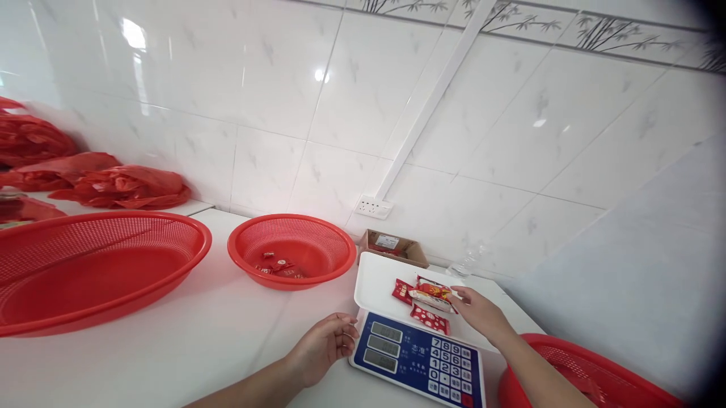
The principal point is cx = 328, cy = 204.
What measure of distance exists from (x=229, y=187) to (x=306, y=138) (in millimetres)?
413

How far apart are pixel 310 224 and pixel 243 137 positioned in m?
0.466

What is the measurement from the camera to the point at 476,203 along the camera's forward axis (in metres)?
0.600

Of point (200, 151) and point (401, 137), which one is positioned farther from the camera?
point (200, 151)

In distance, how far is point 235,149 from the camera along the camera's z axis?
0.651m

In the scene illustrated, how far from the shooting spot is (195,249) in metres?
0.426

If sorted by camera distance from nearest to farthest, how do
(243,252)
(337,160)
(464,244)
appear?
(243,252)
(337,160)
(464,244)

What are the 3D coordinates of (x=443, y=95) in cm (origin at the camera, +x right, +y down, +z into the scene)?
(30.4, -38.5, 47.5)

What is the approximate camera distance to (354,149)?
575mm

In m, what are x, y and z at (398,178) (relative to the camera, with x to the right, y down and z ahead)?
(0.228, -0.114, 0.590)

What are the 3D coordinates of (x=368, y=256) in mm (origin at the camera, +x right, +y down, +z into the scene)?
(115, 200, 526)

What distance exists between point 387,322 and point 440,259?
470 mm

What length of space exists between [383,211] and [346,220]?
15.1 centimetres

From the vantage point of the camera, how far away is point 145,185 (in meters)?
0.616

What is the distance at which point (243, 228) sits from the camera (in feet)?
1.667

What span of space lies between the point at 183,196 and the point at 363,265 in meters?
0.779

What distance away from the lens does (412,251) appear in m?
0.693

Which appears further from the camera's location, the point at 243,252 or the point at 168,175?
the point at 168,175

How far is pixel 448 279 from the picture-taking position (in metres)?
0.502

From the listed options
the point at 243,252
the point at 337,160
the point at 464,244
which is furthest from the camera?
the point at 464,244

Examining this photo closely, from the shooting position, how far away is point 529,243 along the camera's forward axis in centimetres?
63.7

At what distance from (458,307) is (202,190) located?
96.4cm
